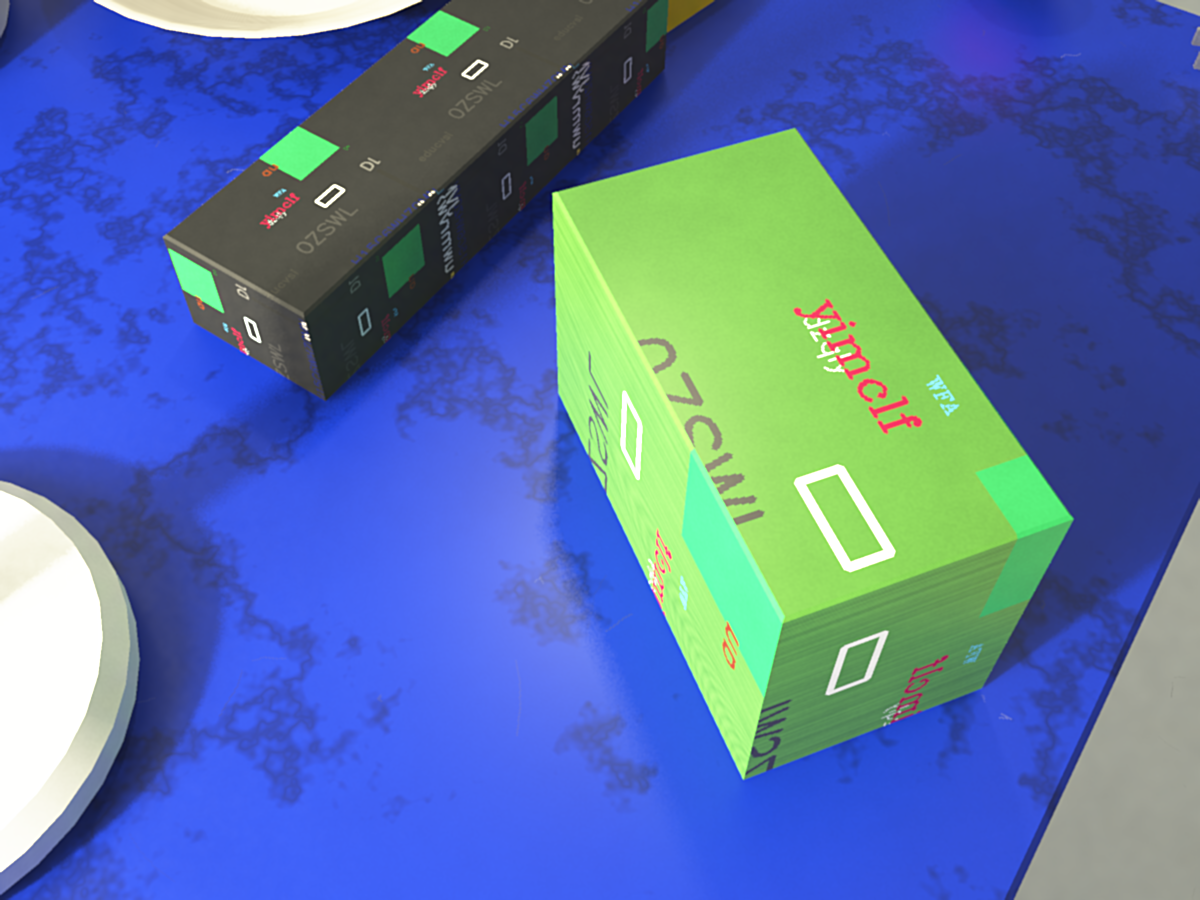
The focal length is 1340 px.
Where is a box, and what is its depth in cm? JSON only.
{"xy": [407, 177], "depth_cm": 37.2}
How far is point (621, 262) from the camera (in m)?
0.298
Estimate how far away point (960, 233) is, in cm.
41.1
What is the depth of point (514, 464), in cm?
36.0
